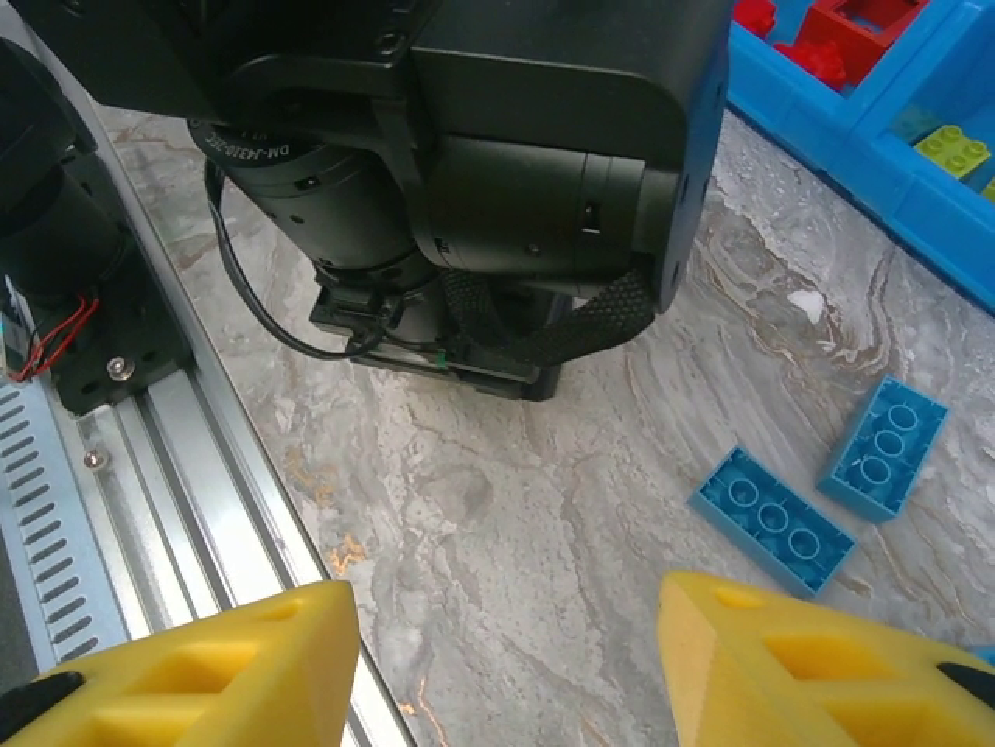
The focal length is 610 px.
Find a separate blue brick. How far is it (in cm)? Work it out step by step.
Location: (748, 505)
Edges: (748, 553), (795, 495)
Size in pixels = sqrt((795 - 748)**2 + (553 - 495)**2) = 75 px
True size ~ 3.4 cm
Depth = focal length * true size / size in pixels = 610 * 3.4 / 75 = 27.7 cm
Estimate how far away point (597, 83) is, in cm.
10.0
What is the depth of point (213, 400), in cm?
33.1
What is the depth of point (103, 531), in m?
0.301
